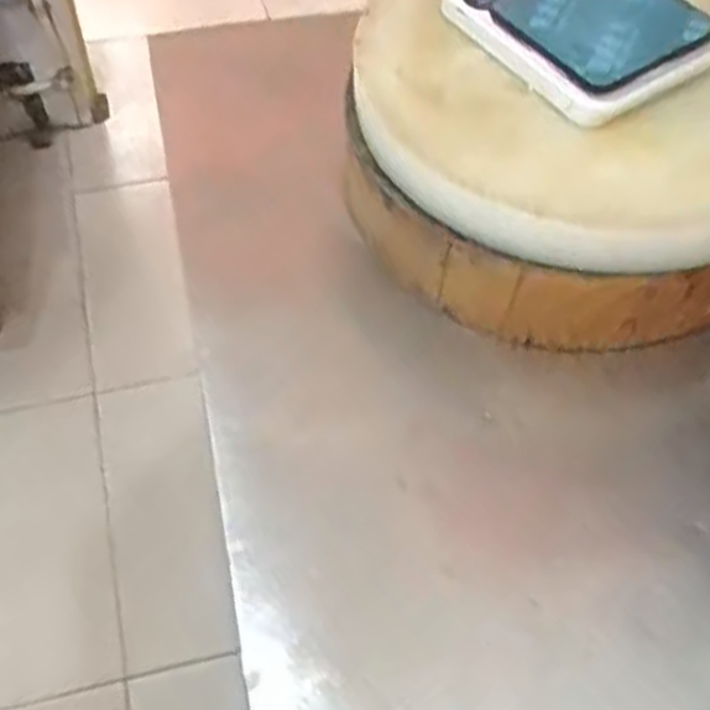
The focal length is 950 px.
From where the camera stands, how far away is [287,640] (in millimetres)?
577

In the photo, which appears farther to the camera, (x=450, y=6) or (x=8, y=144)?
(x=8, y=144)

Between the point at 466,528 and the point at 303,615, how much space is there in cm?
13.3

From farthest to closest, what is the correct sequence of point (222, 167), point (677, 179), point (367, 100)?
point (222, 167)
point (367, 100)
point (677, 179)

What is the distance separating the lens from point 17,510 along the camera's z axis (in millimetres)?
1606

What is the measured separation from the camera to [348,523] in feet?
2.105

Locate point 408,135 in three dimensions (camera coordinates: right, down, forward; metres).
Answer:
(0.039, -0.159, 0.686)

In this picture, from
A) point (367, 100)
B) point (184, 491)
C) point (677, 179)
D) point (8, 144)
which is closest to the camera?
point (677, 179)

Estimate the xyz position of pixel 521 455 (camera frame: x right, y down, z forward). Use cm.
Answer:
(12.1, 7.3, 68.4)

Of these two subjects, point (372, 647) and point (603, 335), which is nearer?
point (372, 647)

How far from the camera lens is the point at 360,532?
0.640 metres

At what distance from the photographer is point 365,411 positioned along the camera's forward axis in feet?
2.286

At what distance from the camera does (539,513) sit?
66.3cm

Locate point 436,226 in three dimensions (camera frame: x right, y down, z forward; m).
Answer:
(0.058, -0.092, 0.677)

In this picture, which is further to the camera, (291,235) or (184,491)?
(184,491)

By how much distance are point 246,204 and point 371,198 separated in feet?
0.412

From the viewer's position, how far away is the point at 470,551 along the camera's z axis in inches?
25.33

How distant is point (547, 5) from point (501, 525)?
0.384 m

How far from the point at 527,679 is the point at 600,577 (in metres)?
0.093

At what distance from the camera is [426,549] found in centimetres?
63.7

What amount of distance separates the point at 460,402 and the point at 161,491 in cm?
94.5

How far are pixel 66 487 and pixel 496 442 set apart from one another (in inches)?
43.18

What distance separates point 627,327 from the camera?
69.5 cm
